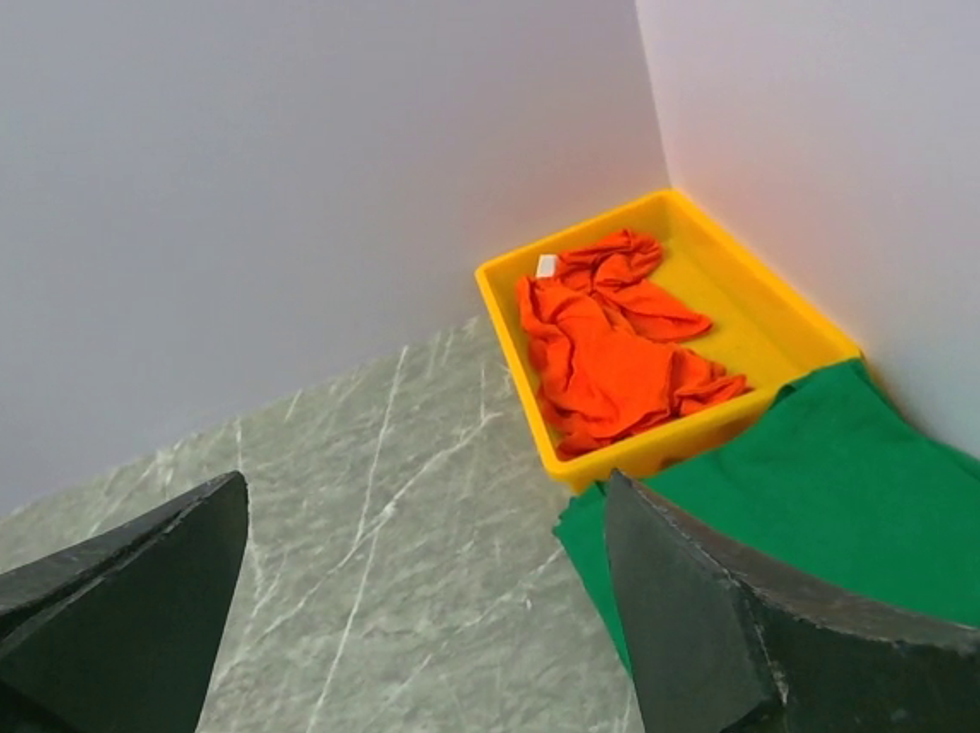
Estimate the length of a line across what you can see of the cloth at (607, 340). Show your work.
Physical span ≈ 16.4 cm
Opposite edges: (536, 369), (689, 309)
Span in the image = √((689 − 536)² + (369 − 309)²) = 164 px
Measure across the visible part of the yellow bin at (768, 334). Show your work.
Physical span ≈ 24.4 cm
Opposite edges: (517, 389), (779, 280)
Span in the image = √((779 − 517)² + (389 − 280)²) = 284 px
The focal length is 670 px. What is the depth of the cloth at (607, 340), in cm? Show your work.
Distance from the camera = focal length × physical span / span in the image = 670 × 16.4 / 164 = 67.0 cm
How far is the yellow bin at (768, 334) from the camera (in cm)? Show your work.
Distance from the camera = focal length × physical span / span in the image = 670 × 24.4 / 284 = 57.6 cm
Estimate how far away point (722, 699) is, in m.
0.084
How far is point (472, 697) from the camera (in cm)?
47.4
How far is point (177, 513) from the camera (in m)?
0.116
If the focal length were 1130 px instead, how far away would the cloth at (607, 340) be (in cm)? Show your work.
Distance from the camera = focal length × physical span / span in the image = 1130 × 16.4 / 164 = 113.0 cm
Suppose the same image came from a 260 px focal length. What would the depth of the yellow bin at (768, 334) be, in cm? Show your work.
Distance from the camera = focal length × physical span / span in the image = 260 × 24.4 / 284 = 22.3 cm
